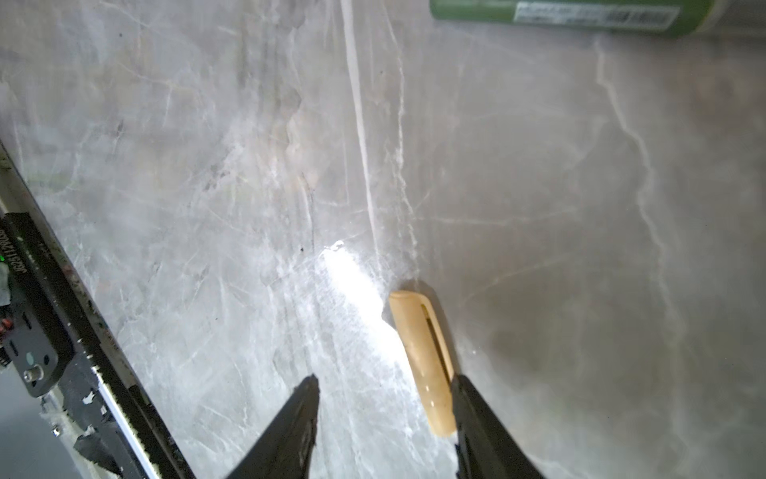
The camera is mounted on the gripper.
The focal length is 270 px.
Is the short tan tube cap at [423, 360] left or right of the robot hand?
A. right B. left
A
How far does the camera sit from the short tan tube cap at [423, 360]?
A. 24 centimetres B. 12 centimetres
B
